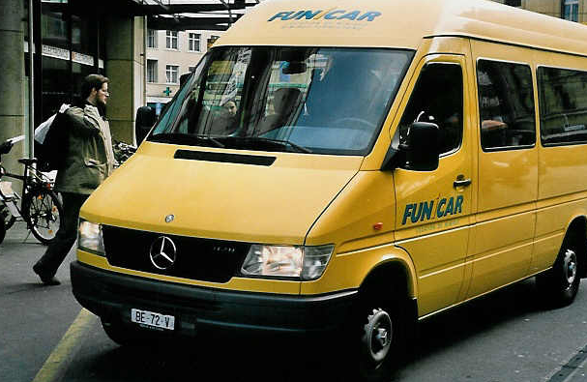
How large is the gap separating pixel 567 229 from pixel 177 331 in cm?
421

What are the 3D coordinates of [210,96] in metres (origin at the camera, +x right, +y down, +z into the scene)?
(-0.54, -0.62, 5.92)

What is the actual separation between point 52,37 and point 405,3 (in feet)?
38.6

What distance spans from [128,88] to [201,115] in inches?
577

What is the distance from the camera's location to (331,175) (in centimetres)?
499

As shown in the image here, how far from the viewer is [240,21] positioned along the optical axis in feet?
20.9

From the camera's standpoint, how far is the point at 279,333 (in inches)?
184

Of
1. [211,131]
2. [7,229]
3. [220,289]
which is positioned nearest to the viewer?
[220,289]

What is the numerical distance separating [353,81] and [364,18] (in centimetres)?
58

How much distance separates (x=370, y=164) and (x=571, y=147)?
331 cm

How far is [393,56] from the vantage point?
5.60m

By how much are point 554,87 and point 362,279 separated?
3378 millimetres

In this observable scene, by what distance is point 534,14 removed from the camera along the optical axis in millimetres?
7259

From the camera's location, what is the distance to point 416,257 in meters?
5.48

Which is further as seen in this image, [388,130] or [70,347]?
[70,347]

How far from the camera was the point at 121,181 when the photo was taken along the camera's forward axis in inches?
217

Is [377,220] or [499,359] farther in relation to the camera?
[499,359]

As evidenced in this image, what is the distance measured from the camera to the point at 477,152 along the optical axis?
608cm

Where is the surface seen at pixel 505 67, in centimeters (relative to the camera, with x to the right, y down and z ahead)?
(157, -92, 664)

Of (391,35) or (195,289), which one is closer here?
(195,289)

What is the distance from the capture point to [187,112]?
5.95 m

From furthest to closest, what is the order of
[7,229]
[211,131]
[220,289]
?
[7,229], [211,131], [220,289]

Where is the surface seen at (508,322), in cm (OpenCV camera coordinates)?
(173, 106, 722)
